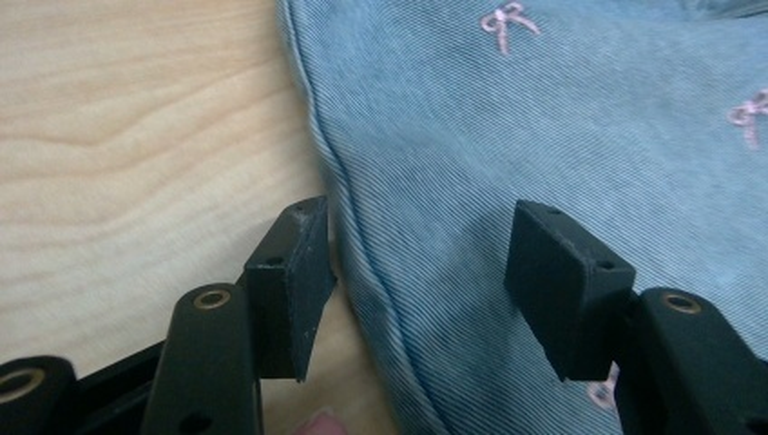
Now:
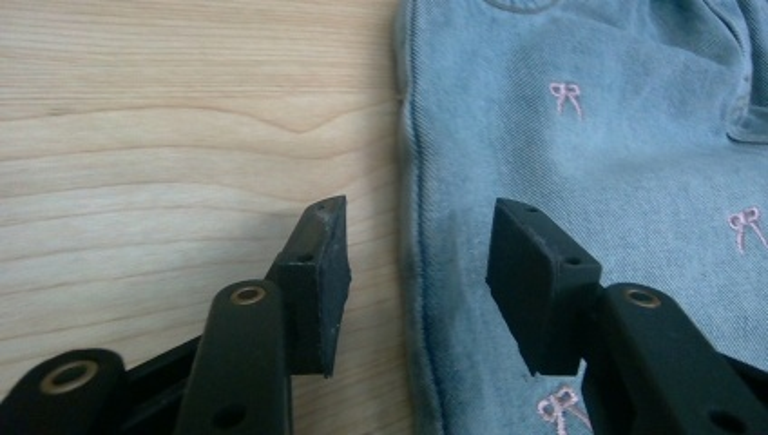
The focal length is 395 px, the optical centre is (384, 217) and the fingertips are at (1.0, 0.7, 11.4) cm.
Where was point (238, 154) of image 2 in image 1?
[31, 183]
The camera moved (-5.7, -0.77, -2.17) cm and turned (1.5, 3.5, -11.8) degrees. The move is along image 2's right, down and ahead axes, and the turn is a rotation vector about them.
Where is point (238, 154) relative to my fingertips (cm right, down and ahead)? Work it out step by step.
In image 1: (31, 183)
Lens distortion: small
With the camera's turn undone = (31, 183) rotated by (-1.5, -3.5, 11.8) degrees = (1, 114)
Parallax in x = 1 - 238 = -237 px
Pixels from centre = 1 - 384 = -383 px
Depth = (focal length · move right - pixels from centre · move ahead) / parallax = (395 · (-5.7) - (-383) · (-2.17)) / (-237) = (-2251.5 - 831.11) / (-237) = -3082.61 / (-237) = 13.0 cm
Right of the camera = (x - centre x) · depth / focal length = (238 - 384) · 13.0 / 395 = -4.8 cm
Down from the camera = (y - centre y) · depth / focal length = (154 - 217) · 13.0 / 395 = -2.1 cm
Offset = (right, down, depth) - fingertips = (-4.8, -2.1, 13.0) - (1.0, 0.7, 11.4) = (-5.8, -2.8, 1.6) cm
Would closing now pinch that exact spot? no
